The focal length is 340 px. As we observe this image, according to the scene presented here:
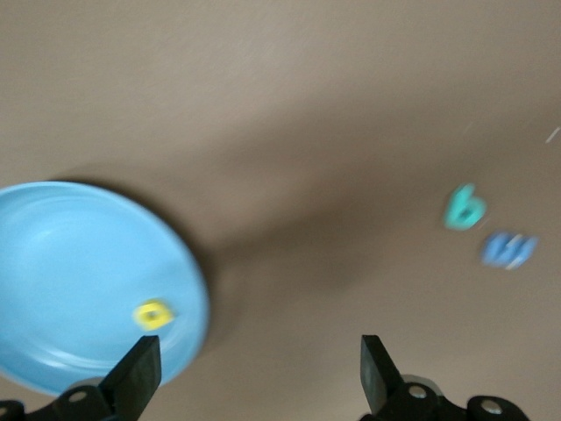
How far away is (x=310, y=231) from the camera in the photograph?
0.280m

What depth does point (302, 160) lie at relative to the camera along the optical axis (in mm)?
261

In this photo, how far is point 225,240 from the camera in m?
0.279

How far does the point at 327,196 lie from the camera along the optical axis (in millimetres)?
271

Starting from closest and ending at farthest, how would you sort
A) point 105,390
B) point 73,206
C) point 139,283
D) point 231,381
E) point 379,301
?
point 105,390, point 73,206, point 139,283, point 379,301, point 231,381

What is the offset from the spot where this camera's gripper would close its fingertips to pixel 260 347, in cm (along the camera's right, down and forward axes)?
(-1.0, 6.1, 14.9)

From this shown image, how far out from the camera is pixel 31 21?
0.736ft

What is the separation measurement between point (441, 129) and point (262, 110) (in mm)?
137

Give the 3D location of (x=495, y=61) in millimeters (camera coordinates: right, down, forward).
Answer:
(154, -111, 245)

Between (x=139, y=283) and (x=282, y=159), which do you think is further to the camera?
(x=139, y=283)

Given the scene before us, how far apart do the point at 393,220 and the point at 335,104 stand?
105 millimetres

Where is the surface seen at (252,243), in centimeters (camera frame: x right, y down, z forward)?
(-2.5, 2.4, 28.1)

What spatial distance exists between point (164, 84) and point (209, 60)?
36mm

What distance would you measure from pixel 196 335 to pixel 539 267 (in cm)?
30.5

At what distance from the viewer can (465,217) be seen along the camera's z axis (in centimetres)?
27.9

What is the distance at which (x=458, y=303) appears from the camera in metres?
0.308

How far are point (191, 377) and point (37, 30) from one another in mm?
304

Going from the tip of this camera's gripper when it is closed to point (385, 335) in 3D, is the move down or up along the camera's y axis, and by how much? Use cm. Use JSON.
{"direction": "down", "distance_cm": 5.1}

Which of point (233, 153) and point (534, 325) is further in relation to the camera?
point (534, 325)

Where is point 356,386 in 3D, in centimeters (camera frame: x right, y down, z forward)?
(7.2, 16.9, 33.2)

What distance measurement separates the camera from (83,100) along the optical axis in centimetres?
24.1

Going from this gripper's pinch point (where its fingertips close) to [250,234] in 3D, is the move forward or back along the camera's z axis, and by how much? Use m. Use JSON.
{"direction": "forward", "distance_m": 0.114}

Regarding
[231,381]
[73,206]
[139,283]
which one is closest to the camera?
[73,206]

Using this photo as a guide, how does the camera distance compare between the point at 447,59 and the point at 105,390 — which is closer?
the point at 105,390

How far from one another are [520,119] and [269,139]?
19.3 centimetres

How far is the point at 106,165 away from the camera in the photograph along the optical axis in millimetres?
256

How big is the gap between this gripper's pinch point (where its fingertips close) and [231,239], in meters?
0.126
